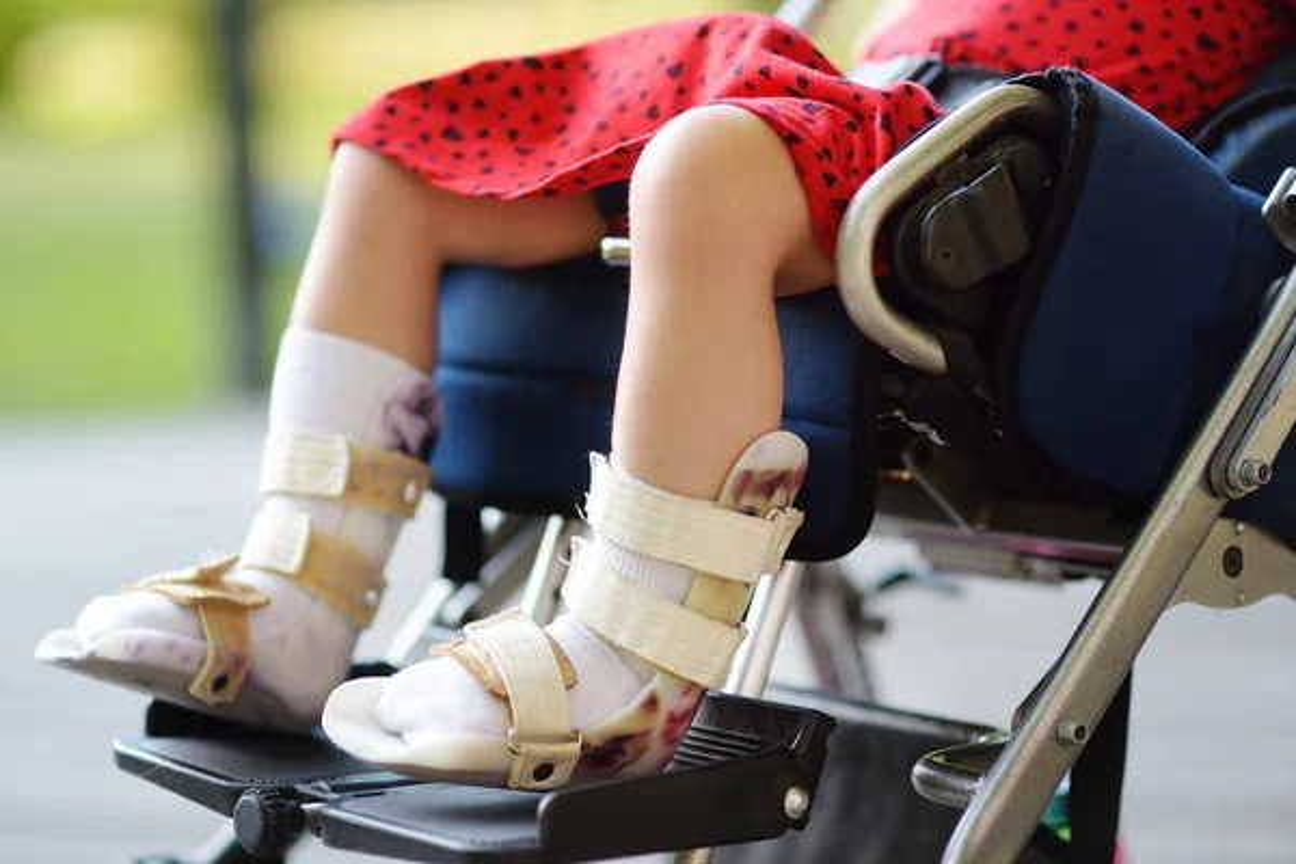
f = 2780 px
0.49 feet wide hole, the white sock at (292,610) pass or not
Answer: Yep.
What distance is the white sock at (292,610) from the camera at? Reply in plain English.
Answer: The range from the camera to the white sock at (292,610) is 4 feet.
